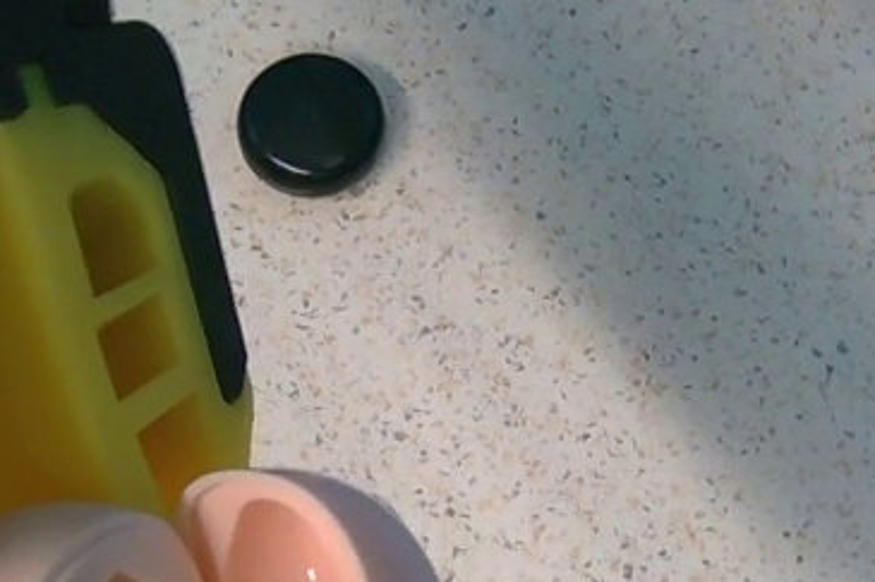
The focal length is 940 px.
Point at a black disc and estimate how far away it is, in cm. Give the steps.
Position in the image: (310, 113)
Edges: (244, 102), (378, 147)
Size in pixels = √((378 − 244)² + (147 − 102)²) = 141 px
Real size ≈ 4.6 cm
Depth = focal length × real size / size in pixels = 940 × 4.6 / 141 = 30.7 cm
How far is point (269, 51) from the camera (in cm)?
33.0
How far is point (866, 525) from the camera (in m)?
0.301
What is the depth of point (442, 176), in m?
0.322
